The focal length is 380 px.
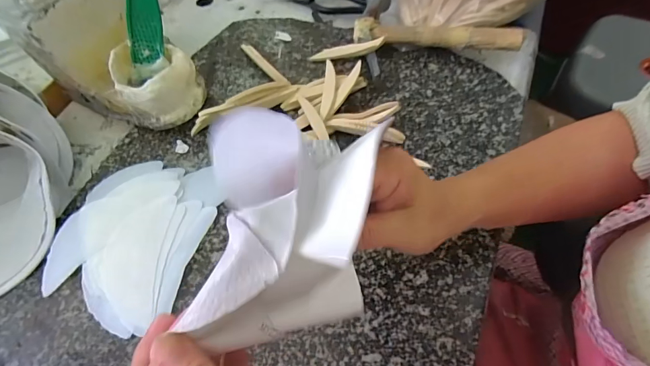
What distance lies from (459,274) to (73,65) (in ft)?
1.356

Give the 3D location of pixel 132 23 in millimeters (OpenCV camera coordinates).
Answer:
(-183, -151, 369)

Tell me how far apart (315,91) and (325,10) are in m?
0.183

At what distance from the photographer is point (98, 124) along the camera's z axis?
45.5 cm

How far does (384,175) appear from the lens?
0.656ft

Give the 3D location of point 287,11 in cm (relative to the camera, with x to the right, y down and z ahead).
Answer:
(-5.2, -23.9, 53.5)

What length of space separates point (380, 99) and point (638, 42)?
2.653 ft

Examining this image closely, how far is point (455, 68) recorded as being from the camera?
0.429 metres

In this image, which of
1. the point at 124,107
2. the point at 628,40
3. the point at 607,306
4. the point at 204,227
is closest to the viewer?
the point at 607,306

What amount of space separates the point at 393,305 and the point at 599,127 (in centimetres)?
21.1

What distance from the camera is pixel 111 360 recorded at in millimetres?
295

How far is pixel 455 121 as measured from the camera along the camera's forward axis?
0.389m

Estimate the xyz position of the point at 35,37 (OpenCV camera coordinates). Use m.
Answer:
(-0.264, -0.133, 0.356)

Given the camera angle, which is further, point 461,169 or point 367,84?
point 367,84

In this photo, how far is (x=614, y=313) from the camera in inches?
8.51

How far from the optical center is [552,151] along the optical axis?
0.280 m

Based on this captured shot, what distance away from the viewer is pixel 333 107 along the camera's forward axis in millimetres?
395

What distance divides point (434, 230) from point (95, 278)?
0.931 feet

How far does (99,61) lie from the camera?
395 mm

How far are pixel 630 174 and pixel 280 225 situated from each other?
0.266 m

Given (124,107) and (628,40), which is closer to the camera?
(124,107)

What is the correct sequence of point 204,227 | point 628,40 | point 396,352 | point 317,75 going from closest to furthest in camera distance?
point 396,352
point 204,227
point 317,75
point 628,40
